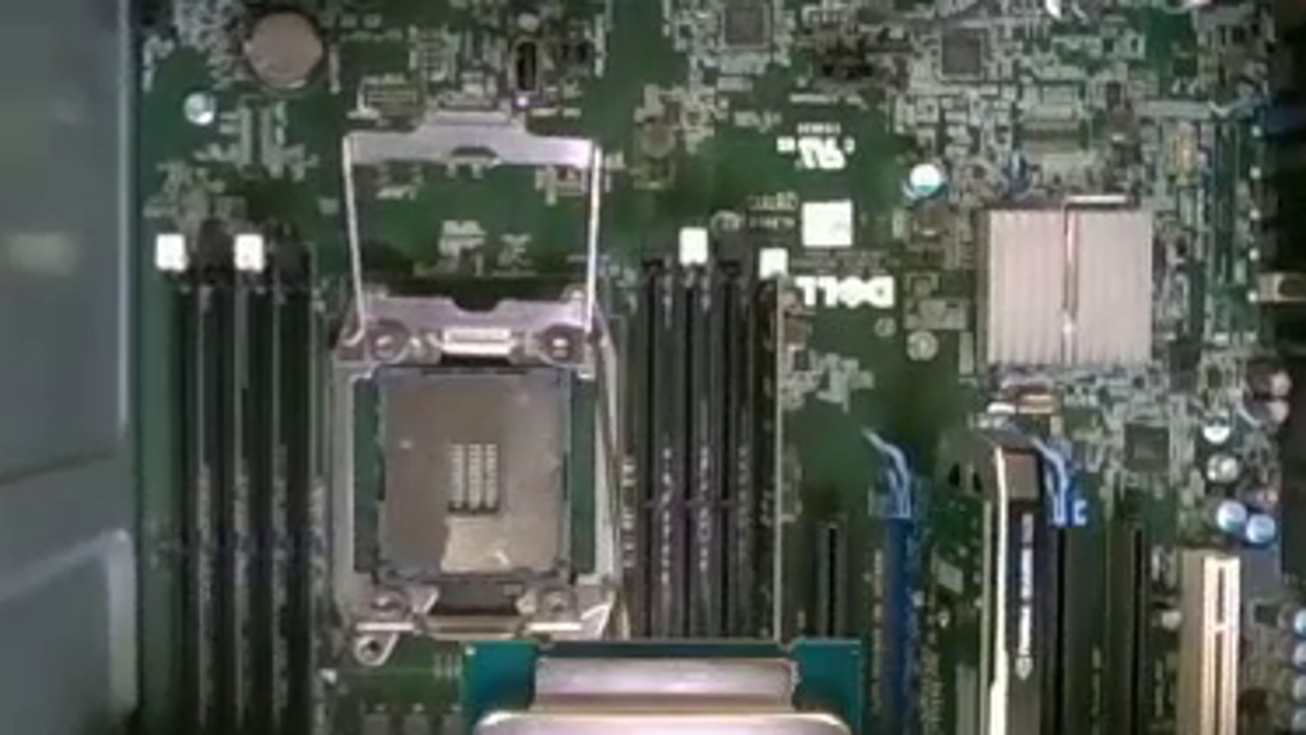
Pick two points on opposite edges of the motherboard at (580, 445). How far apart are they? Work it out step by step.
Physical size ≈ 30.7 cm
Endpoints: (141, 440), (1275, 454)
Size in pixels = √((1275 - 141)² + (454 - 440)²) = 1134 px
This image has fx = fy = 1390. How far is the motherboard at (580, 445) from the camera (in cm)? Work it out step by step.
Depth = focal length × physical size / size in pixels = 1390 × 30.7 / 1134 = 37.6 cm
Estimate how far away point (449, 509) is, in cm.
37.2
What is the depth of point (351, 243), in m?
0.339
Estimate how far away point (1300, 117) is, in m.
0.355
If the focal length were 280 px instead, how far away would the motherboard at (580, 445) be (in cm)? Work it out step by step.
Depth = focal length × physical size / size in pixels = 280 × 30.7 / 1134 = 7.6 cm
